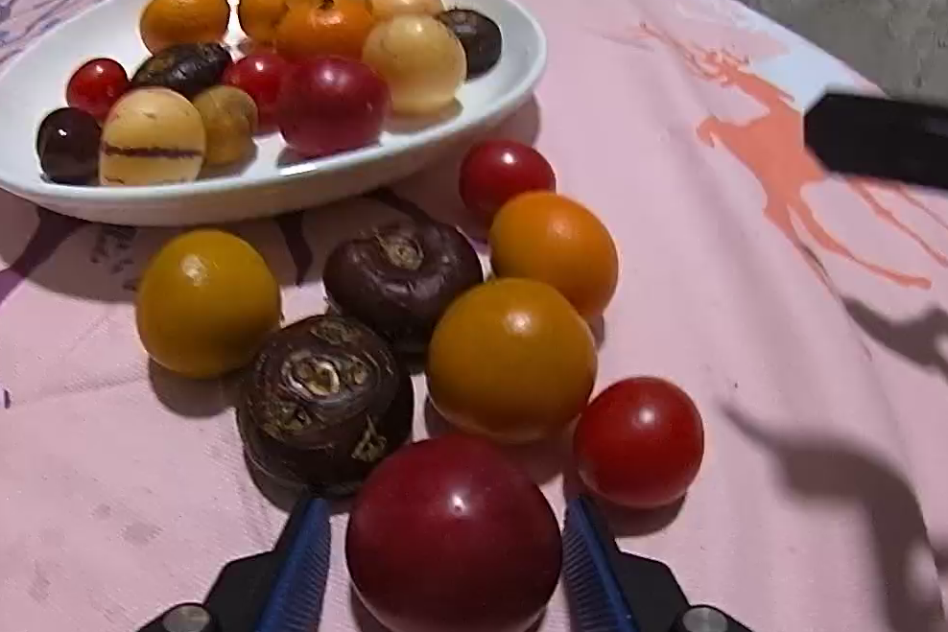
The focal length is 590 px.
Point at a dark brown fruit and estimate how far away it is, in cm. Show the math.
Pixel: (323, 409)
Edges: (256, 467), (386, 343)
Apparent size = √((386 − 256)² + (467 − 343)²) = 180 px
True size ≈ 4.0 cm
Depth = focal length × true size ÷ apparent size = 590 × 4.0 ÷ 180 = 13.1 cm
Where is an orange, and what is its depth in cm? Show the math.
Pixel: (542, 236)
Edges: (494, 219), (617, 276)
Apparent size = √((617 − 494)² + (276 − 219)²) = 136 px
True size ≈ 3.5 cm
Depth = focal length × true size ÷ apparent size = 590 × 3.5 ÷ 136 = 15.2 cm
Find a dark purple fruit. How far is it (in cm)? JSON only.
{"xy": [68, 132], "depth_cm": 16.6}
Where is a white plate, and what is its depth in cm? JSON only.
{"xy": [31, 84], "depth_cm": 20.7}
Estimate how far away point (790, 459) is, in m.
0.14
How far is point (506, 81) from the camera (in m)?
0.22
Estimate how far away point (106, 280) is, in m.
0.17
